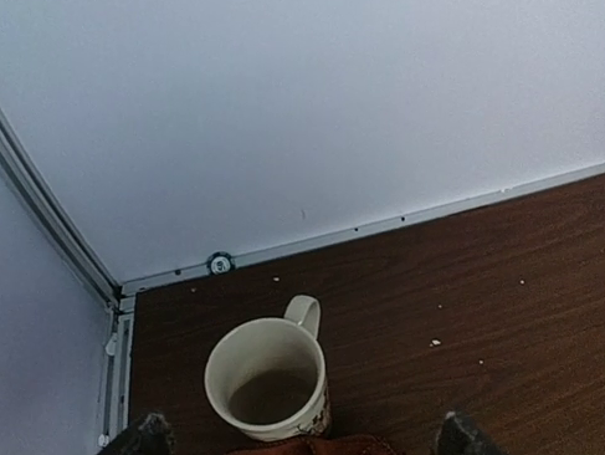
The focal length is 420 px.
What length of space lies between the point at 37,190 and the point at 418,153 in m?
0.48

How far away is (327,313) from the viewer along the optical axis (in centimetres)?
48.4

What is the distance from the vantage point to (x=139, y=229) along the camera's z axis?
1.732 ft

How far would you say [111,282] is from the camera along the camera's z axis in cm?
57.7

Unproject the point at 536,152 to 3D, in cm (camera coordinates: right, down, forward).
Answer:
(34.4, -11.0, 54.4)

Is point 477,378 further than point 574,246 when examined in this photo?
No

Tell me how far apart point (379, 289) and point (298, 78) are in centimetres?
26.0

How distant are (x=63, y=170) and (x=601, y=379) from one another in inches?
26.11

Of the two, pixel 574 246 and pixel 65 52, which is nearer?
pixel 65 52

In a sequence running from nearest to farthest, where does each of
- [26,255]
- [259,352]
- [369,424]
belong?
[259,352] < [369,424] < [26,255]

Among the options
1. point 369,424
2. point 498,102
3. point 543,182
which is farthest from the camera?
point 543,182

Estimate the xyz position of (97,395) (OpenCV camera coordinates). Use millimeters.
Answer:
(-264, 218, 467)

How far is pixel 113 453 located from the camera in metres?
0.07

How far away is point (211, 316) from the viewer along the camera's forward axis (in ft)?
1.67

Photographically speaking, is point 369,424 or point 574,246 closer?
point 369,424

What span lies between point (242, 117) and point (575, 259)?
1.486 feet

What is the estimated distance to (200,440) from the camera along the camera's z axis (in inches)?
15.54

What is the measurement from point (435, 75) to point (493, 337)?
30.3 cm

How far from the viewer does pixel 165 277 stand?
1.871 feet

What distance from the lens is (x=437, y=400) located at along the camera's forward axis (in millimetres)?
385

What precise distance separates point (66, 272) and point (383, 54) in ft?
1.57

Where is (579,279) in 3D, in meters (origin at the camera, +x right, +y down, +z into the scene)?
(0.348, 0.065, 0.445)

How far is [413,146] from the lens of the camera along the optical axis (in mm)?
507
